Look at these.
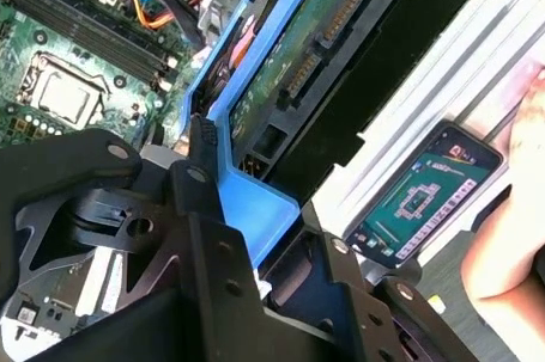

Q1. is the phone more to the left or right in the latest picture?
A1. Right

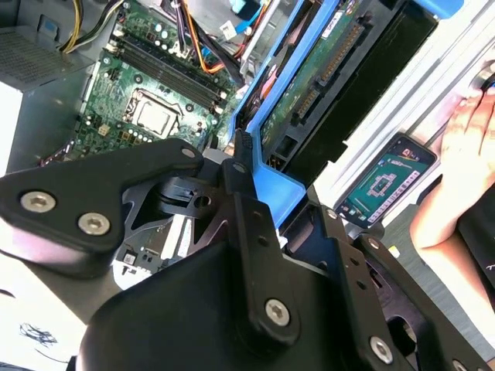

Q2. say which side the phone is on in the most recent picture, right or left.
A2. Right

